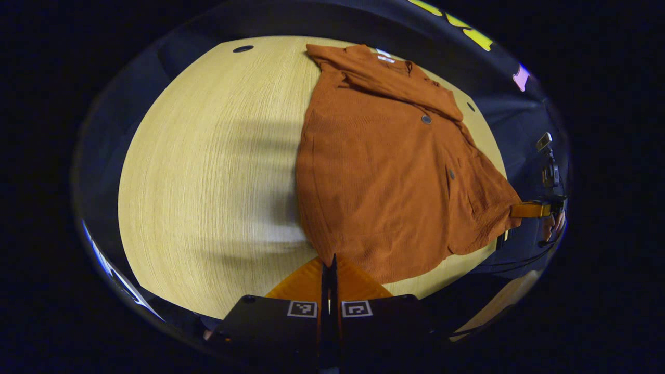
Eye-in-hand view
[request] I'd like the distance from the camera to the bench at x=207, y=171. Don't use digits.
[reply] fifteen centimetres
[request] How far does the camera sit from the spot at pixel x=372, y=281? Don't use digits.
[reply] nine centimetres
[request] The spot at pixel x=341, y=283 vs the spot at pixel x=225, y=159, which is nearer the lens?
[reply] the spot at pixel x=341, y=283
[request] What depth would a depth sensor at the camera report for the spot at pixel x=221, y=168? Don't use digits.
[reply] sixteen centimetres
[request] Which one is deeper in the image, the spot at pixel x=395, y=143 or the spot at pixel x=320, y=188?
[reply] the spot at pixel x=395, y=143
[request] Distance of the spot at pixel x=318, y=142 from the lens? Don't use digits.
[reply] twenty centimetres
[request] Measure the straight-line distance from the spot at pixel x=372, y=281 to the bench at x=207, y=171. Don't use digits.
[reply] twenty centimetres
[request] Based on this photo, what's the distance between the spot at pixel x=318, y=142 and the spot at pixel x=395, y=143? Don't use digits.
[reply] twelve centimetres
